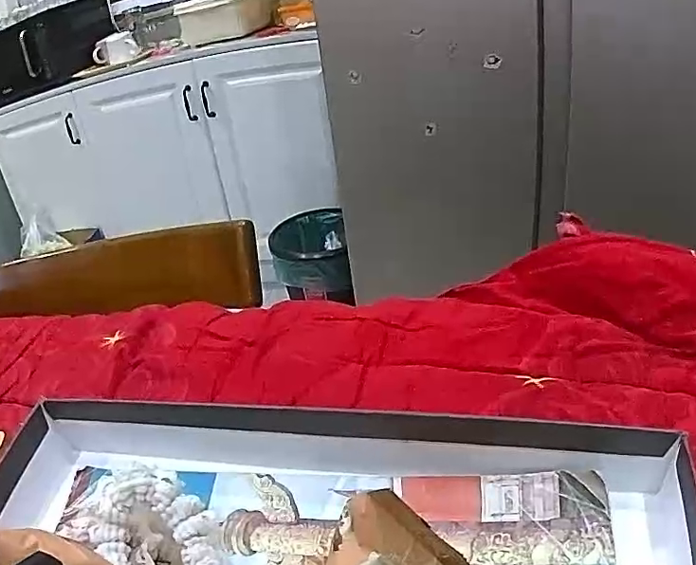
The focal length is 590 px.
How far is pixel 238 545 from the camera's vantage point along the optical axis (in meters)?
0.22

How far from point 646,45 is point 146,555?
100.8cm

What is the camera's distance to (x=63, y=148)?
1.72 metres

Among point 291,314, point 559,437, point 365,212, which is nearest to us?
point 559,437

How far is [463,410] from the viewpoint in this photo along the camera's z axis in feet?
0.91

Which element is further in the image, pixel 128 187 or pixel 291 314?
pixel 128 187

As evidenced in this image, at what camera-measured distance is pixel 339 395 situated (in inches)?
11.71

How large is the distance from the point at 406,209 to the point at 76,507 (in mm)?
975

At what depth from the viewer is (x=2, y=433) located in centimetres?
31.6

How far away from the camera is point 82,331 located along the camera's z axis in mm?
390

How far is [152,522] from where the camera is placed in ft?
0.68

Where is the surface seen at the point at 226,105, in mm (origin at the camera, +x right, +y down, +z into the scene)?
(-331, -502, 1545)

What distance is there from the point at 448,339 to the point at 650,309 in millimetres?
117

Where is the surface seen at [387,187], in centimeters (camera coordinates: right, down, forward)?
(7.5, -19.0, 114.1)

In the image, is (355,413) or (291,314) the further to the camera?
(291,314)

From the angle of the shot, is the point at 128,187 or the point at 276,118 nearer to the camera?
the point at 276,118

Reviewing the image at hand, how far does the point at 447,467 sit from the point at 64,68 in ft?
6.04

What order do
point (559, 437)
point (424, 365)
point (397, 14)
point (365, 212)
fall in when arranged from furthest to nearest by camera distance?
point (365, 212) > point (397, 14) > point (424, 365) > point (559, 437)

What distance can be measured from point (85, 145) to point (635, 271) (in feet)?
5.79

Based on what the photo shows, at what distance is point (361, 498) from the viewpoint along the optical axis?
180mm

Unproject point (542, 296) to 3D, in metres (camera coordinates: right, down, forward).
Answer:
(0.116, 0.005, 0.338)

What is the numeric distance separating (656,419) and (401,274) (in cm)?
100.1

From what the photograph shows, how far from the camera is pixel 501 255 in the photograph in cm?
115.7
